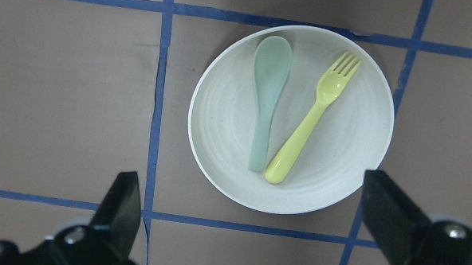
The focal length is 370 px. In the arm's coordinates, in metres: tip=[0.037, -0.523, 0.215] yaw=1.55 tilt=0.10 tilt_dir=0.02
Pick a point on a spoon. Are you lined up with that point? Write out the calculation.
Spoon: at (273, 57)
Spot straight below the gripper: (238, 62)
Error right in the picture ≈ 0.033 m
Error up in the picture ≈ 0.004 m
Picture right, in the arm's axes = (cos(yaw), sin(yaw)) = (cos(1.55), sin(1.55)) = (0.021, 1.000)
Picture up, in the arm's axes = (-sin(yaw), cos(yaw)) = (-1.000, 0.021)
Move = error right × picture right + error up × picture up = 0.033 × (0.021, 1.000) + 0.004 × (-1.000, 0.021) = (-0.003, 0.033) m
Goal = tip + move = (0.037, -0.523) + (-0.003, 0.033) = (0.034, -0.490) m
Distance to move = √((-0.003)² + 0.033²) = 0.033 m
Lined up (within 0.02 m)? 0.033 ≥ 0.02, so no
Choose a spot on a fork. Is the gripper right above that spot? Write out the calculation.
Fork: at (334, 79)
Spot straight below the gripper: (238, 62)
Error right in the picture ≈ 0.092 m
Error up in the picture ≈ -0.017 m
Picture right, in the arm's axes = (cos(yaw), sin(yaw)) = (cos(1.55), sin(1.55)) = (0.021, 1.000)
Picture up, in the arm's axes = (-sin(yaw), cos(yaw)) = (-1.000, 0.021)
Move = error right × picture right + error up × picture up = 0.092 × (0.021, 1.000) + (-0.017) × (-1.000, 0.021) = (0.019, 0.092) m
Goal = tip + move = (0.037, -0.523) + (0.019, 0.092) = (0.056, -0.431) m
Distance to move = √(0.019² + 0.092²) = 0.094 m
Lined up (within 0.02 m)? 0.094 ≥ 0.02, so no
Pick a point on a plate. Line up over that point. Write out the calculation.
Plate: at (347, 145)
Spot straight below the gripper: (238, 62)
Error right in the picture ≈ 0.114 m
Error up in the picture ≈ -0.093 m
Picture right, in the arm's axes = (cos(yaw), sin(yaw)) = (cos(1.55), sin(1.55)) = (0.021, 1.000)
Picture up, in the arm's axes = (-sin(yaw), cos(yaw)) = (-1.000, 0.021)
Move = error right × picture right + error up × picture up = 0.114 × (0.021, 1.000) + (-0.093) × (-1.000, 0.021) = (0.095, 0.112) m
Goal = tip + move = (0.037, -0.523) + (0.095, 0.112) = (0.132, -0.411) m
Distance to move = √(0.095² + 0.112²) = 0.147 m
Already lined up (within 0.02 m)? 0.147 ≥ 0.02, so no
